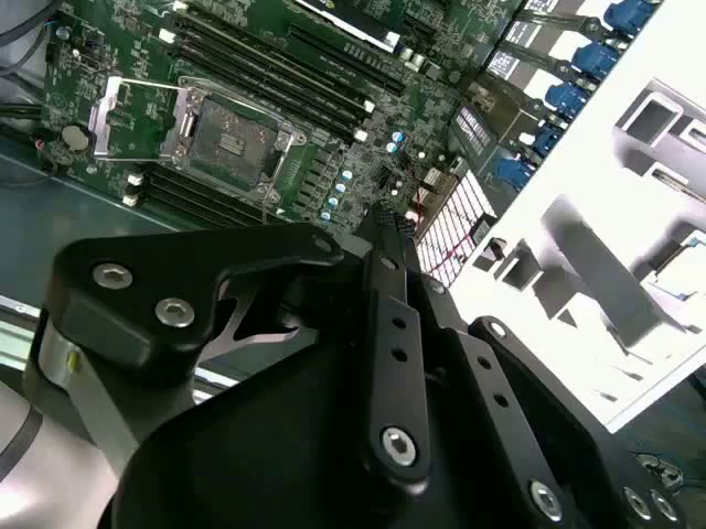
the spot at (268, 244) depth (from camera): 102 millimeters
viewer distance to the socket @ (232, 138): 341 millimeters
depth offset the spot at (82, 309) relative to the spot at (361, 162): -283 millimeters
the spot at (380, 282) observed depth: 110 millimeters
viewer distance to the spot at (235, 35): 303 millimeters
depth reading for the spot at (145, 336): 66 millimeters
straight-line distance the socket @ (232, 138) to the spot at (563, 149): 244 millimeters
